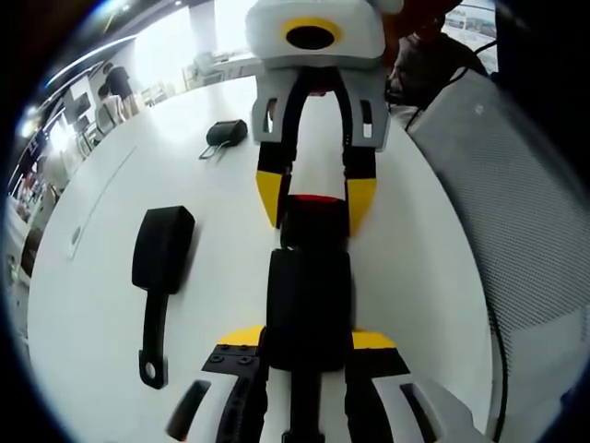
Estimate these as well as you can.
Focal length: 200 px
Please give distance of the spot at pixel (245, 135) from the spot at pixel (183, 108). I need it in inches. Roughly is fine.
14 in
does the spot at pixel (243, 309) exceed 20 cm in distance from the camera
No
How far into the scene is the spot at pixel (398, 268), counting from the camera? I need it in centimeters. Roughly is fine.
15 cm
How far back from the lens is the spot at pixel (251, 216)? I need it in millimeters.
174 mm
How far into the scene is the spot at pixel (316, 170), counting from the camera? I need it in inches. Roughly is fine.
8 in
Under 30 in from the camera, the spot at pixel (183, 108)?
Yes
